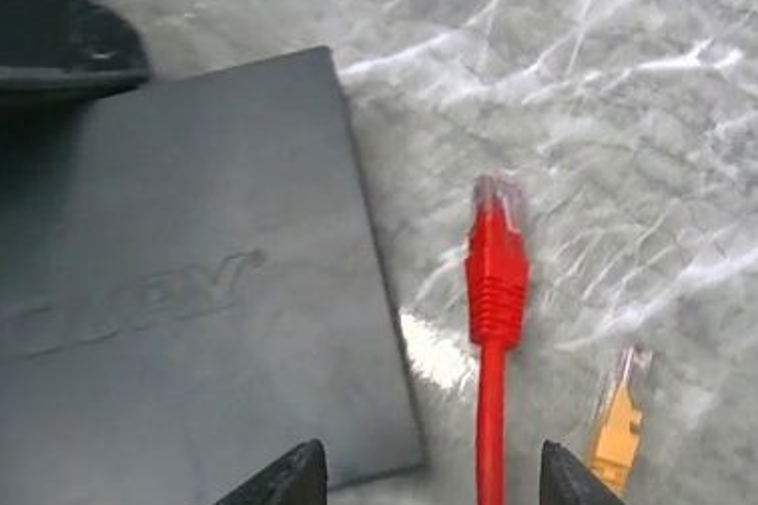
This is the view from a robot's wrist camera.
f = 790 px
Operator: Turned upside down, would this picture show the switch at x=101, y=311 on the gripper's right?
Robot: yes
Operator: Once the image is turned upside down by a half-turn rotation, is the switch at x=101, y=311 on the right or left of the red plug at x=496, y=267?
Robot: right
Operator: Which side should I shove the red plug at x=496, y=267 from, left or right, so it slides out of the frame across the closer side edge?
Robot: left
